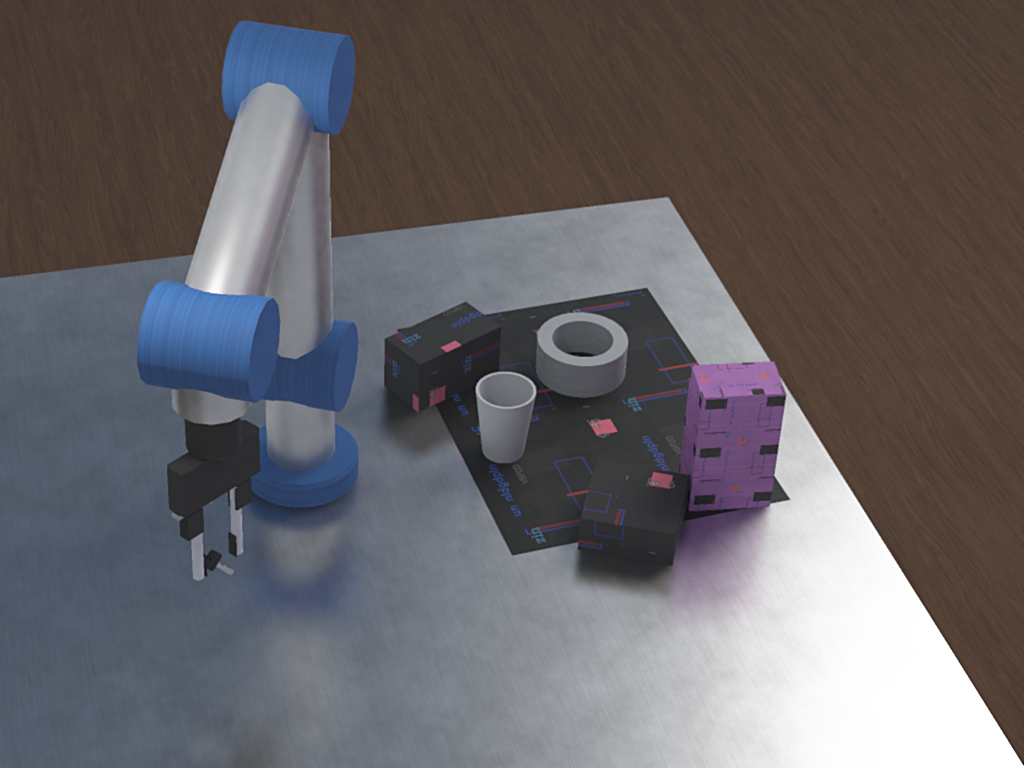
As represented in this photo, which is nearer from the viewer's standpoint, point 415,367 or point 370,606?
point 370,606

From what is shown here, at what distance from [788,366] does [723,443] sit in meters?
1.506

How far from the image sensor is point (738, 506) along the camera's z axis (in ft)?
8.291

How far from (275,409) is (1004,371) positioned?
6.232 ft

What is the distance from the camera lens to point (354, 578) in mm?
2409

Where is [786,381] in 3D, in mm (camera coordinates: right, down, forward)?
(490, -4, 3910)

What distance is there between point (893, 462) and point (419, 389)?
1355 mm

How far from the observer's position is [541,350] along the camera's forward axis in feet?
8.804

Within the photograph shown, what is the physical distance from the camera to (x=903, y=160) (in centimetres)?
453.3

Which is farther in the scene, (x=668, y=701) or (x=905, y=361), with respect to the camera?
(x=905, y=361)

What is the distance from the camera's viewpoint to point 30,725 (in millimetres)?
2215

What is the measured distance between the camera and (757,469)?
2.496 meters

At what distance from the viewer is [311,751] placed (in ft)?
7.228

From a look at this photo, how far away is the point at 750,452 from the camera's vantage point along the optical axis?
2479 millimetres

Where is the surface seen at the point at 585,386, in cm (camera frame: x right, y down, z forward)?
(9.0, 0.3, 267.5)

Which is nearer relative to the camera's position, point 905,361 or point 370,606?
point 370,606

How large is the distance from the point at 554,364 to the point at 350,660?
529 mm

